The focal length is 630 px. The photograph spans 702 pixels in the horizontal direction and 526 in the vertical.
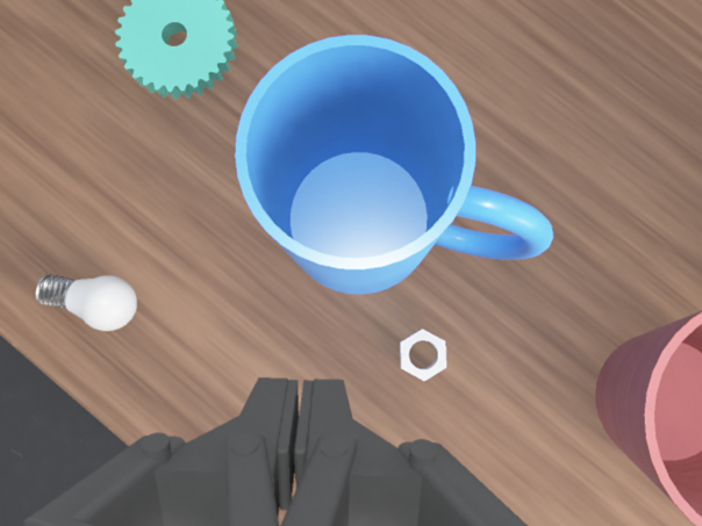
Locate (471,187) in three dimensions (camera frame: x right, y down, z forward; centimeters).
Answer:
(3.7, -2.3, 19.5)

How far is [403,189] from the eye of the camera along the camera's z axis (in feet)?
0.945

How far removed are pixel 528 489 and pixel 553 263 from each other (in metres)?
0.101

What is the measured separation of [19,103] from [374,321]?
0.197 m

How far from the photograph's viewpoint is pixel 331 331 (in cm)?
28.6

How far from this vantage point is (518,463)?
0.277m

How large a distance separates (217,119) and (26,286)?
11.7 cm

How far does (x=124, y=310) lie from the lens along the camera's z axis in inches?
10.65

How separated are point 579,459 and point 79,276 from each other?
0.239 metres

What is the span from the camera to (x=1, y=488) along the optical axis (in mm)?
1163

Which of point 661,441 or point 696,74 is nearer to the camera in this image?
point 661,441

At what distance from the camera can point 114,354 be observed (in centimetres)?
28.7

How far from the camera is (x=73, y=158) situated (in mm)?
297

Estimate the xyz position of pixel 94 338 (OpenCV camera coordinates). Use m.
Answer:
(-0.117, 0.034, 0.288)

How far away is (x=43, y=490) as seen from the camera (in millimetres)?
1161

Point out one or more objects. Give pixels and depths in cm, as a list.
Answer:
- bulb [91, 298]: 26.6 cm
- mug [370, 166]: 29.0 cm
- gear [186, 58]: 29.1 cm
- nut [437, 362]: 27.3 cm
